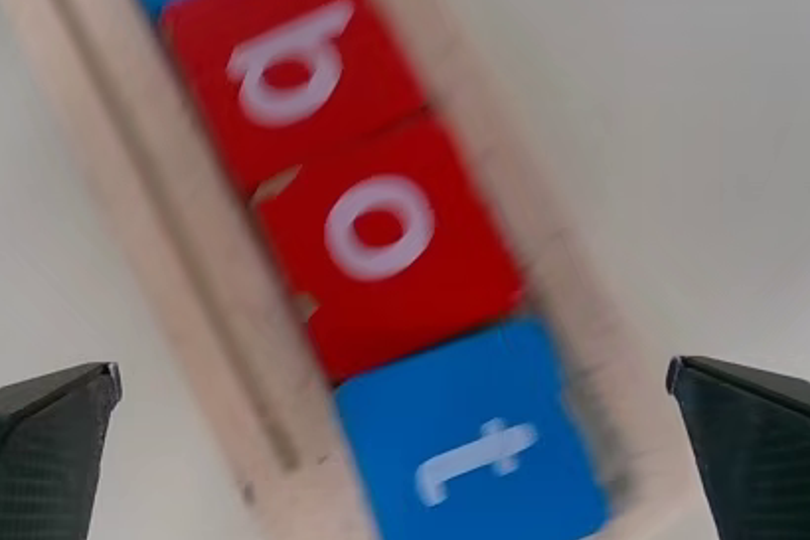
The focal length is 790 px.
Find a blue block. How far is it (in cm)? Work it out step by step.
Position in the image: (471, 451)
Edges: (368, 497), (574, 425)
Size in the image = √((574 - 368)² + (497 - 425)²) = 218 px
True size ≈ 3.2 cm
Distance = focal length × true size / size in the image = 790 × 3.2 / 218 = 11.6 cm
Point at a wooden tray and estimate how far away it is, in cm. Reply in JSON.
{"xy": [202, 268], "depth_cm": 12.8}
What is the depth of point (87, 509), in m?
0.09
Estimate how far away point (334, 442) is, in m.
0.12
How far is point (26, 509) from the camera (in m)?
0.07
